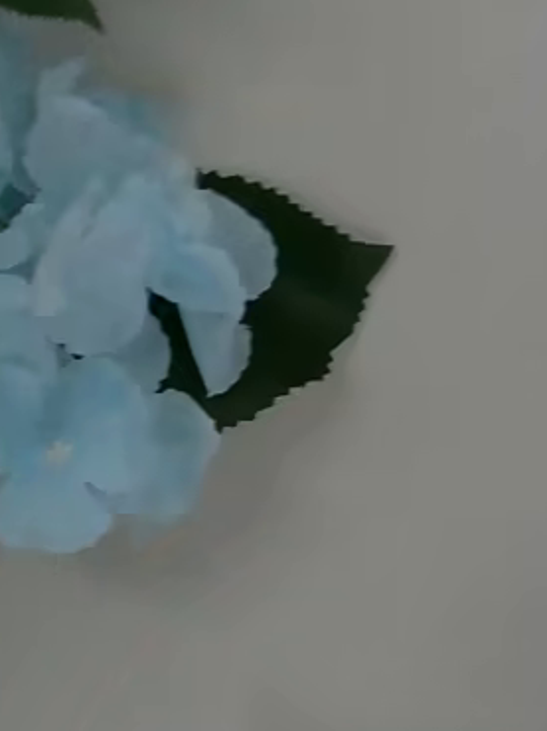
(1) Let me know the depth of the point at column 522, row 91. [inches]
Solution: ~8.5 in.
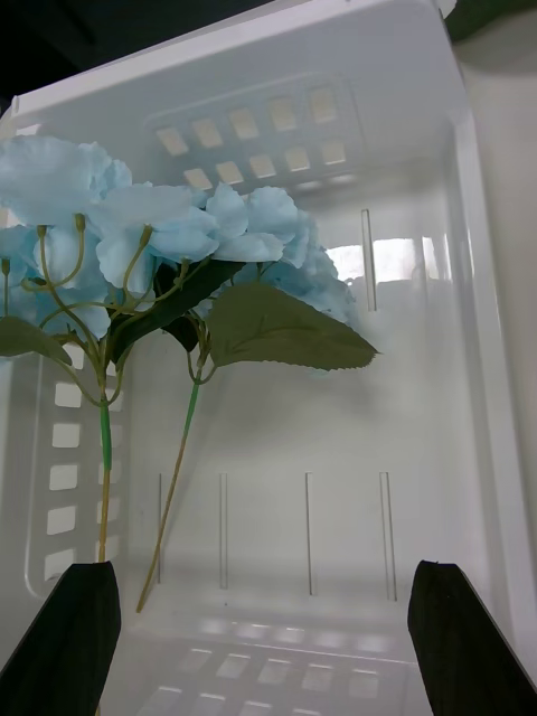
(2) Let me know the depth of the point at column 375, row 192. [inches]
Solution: ~12.0 in.
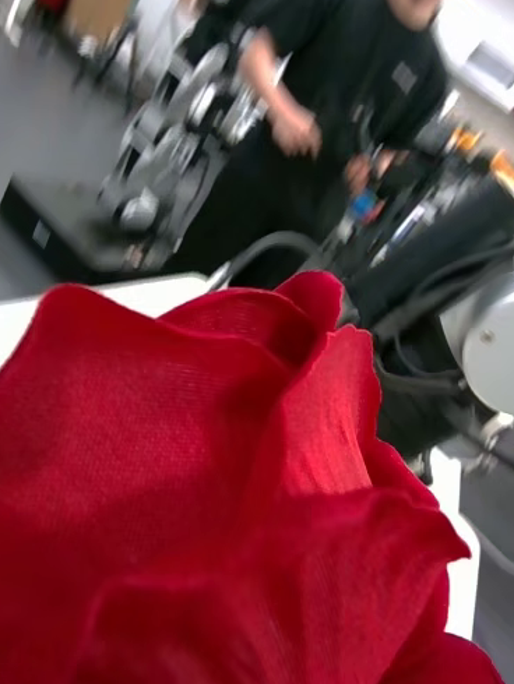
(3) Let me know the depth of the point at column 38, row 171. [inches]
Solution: ~112.7 in.
